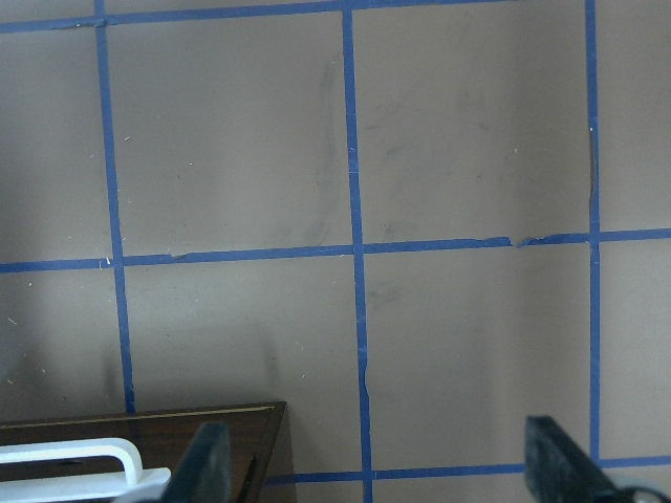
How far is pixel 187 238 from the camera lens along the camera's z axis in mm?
495

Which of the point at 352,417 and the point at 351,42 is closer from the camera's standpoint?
the point at 351,42

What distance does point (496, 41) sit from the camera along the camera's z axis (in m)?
0.477

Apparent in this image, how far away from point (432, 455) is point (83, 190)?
452mm

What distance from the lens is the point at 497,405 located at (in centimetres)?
50.7

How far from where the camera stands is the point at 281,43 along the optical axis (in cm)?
47.8

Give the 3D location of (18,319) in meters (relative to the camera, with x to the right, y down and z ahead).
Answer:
(-0.330, 0.068, 0.503)

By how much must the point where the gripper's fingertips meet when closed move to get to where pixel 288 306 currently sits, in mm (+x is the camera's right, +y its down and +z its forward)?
(-62, -3, 339)

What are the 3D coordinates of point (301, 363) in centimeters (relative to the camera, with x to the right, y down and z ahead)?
(-3.7, 11.4, 50.5)

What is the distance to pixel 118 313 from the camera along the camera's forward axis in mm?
501

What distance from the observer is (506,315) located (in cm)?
49.9

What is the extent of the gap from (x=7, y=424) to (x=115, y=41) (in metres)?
0.406

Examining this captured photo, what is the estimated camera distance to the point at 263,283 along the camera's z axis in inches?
19.61

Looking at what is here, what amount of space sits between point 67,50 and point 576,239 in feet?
1.778

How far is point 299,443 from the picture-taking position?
51.2cm

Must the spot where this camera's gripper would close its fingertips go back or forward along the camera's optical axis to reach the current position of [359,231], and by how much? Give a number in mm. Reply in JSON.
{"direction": "forward", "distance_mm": 333}

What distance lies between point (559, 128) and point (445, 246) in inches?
6.39

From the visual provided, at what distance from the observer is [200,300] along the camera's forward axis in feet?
1.640

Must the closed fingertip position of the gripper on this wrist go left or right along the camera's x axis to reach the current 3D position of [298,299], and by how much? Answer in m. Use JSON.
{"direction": "left", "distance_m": 0.052}

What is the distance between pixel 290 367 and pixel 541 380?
26.0 cm

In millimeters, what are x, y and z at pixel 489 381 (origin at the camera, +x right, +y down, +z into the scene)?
(158, 133, 505)

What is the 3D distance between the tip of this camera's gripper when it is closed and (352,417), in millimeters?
367

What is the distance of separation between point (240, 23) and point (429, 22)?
185 millimetres
